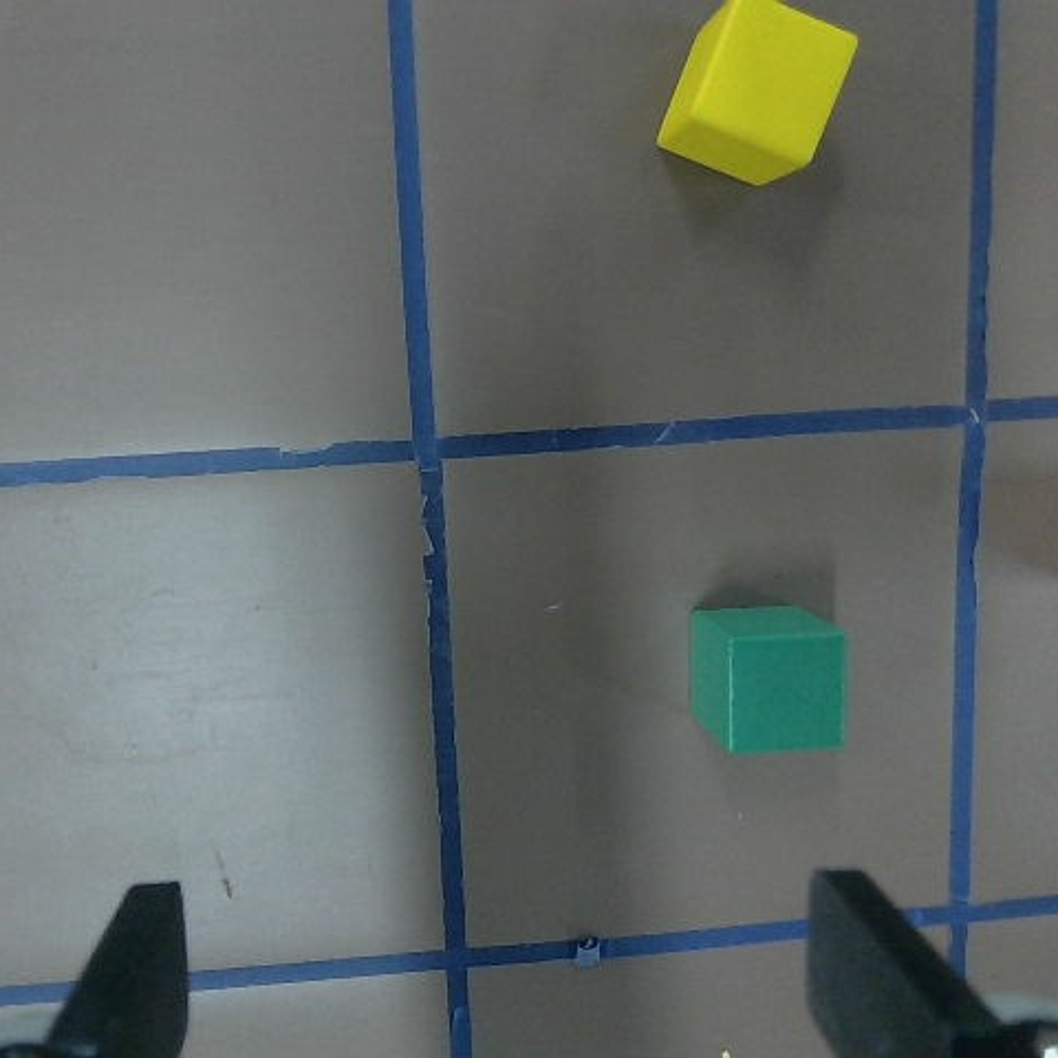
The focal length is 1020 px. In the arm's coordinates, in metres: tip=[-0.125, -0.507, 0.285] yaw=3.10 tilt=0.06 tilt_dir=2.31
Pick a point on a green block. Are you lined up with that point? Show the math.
Green block: pixel (768, 662)
Where the gripper would land: (409, 565)
Error right in the picture ≈ 0.143 m
Error up in the picture ≈ -0.034 m
Picture right, in the arm's axes = (cos(yaw), sin(yaw)) = (cos(3.10), sin(3.10)) = (-0.999, 0.042)
Picture up, in the arm's axes = (-sin(yaw), cos(yaw)) = (-0.042, -0.999)
Move = error right * picture right + error up * picture up = 0.143 * (-0.999, 0.042) + (-0.034) * (-0.042, -0.999) = (-0.141, 0.040) m
Target = tip + move = (-0.125, -0.507) + (-0.141, 0.040) = (-0.266, -0.467) m
Distance to move = sqrt((-0.141)^2 + 0.040^2) = 0.147 m
Lined up (within 0.02 m)? 0.147 >= 0.02, so no
